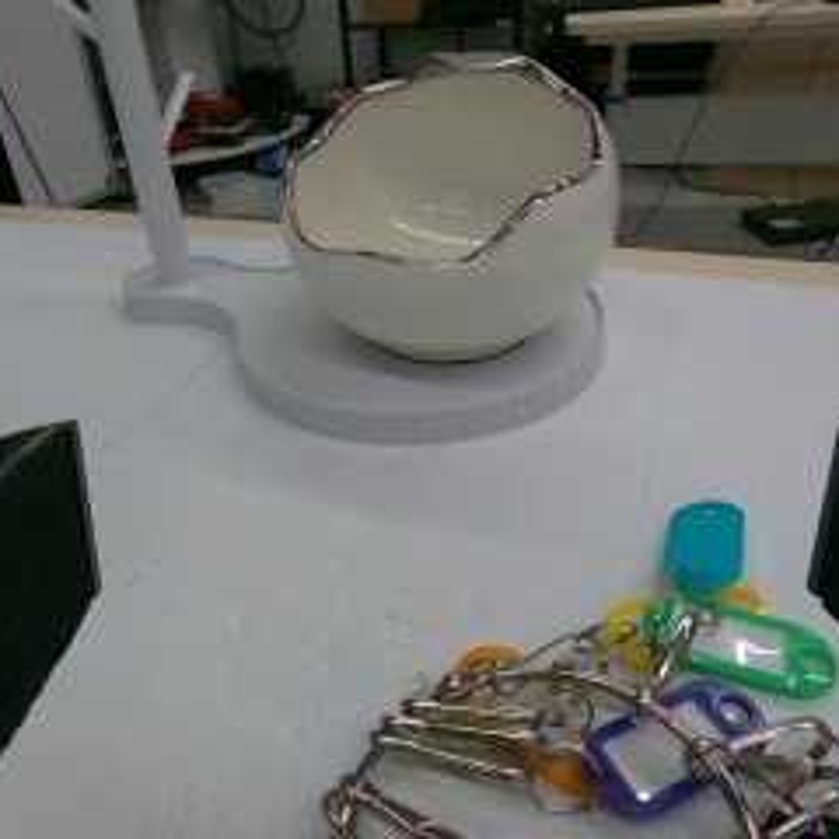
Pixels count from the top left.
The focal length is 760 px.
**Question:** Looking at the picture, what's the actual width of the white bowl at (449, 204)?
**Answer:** Just about 5.0 inches.

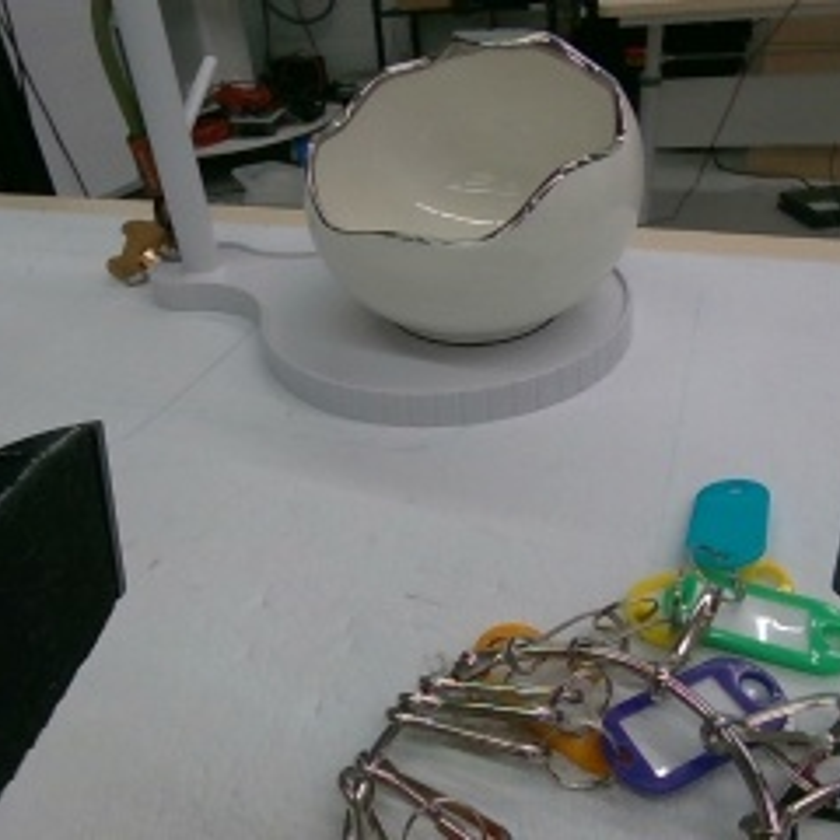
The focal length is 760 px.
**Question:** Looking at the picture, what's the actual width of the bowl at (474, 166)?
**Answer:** Just about 4.8 inches.

